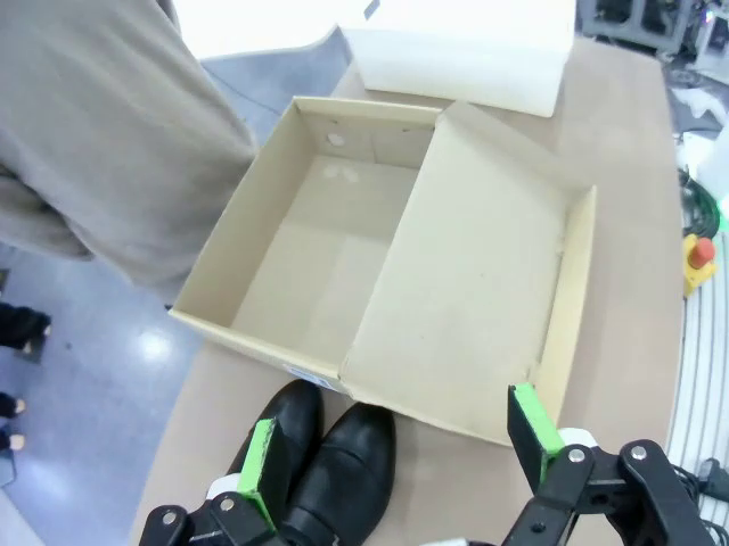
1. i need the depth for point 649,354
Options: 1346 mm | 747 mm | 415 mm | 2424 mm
415 mm
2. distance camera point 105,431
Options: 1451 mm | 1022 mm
1451 mm
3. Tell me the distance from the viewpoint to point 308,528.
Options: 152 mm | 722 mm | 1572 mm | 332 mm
332 mm
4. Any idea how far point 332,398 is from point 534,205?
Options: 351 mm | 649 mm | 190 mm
351 mm
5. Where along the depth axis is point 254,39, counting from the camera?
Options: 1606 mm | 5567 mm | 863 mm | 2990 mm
863 mm
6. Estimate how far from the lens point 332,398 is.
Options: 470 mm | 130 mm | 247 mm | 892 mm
470 mm
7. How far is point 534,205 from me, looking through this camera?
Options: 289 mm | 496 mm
496 mm
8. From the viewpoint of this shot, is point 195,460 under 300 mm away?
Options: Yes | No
No
